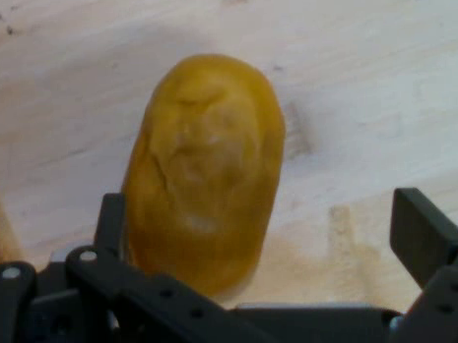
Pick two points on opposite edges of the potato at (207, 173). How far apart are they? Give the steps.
Actual span ≈ 5.1 cm
Opposite edges: (131, 153), (275, 192)
Span in the image = sqrt((275 - 131)^2 + (192 - 153)^2) = 149 px
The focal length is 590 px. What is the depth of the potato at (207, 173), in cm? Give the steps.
Distance from the camera = focal length * actual span / span in the image = 590 * 5.1 / 149 = 20.2 cm
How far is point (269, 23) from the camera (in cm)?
26.2
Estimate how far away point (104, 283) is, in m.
0.117
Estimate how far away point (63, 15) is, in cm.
27.4
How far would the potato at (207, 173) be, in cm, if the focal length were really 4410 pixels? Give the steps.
Distance from the camera = focal length * actual span / span in the image = 4410 * 5.1 / 149 = 150.9 cm
